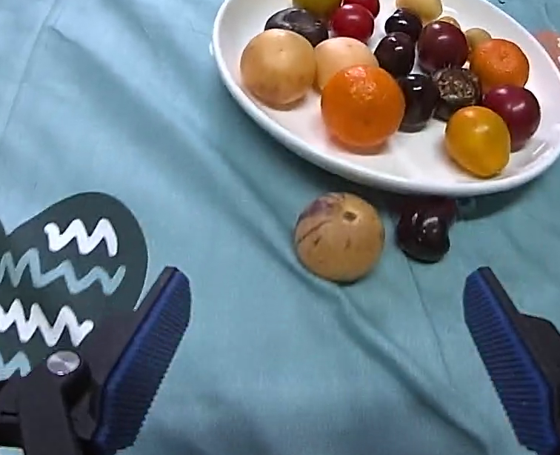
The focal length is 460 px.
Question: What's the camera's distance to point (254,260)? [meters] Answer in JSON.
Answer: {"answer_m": 0.222}

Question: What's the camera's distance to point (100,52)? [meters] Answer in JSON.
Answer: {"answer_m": 0.299}

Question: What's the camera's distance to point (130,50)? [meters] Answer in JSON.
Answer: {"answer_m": 0.302}

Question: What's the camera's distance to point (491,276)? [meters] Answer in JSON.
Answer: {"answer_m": 0.108}

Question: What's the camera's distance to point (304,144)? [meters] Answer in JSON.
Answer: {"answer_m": 0.220}

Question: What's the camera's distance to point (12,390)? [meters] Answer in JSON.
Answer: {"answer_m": 0.079}

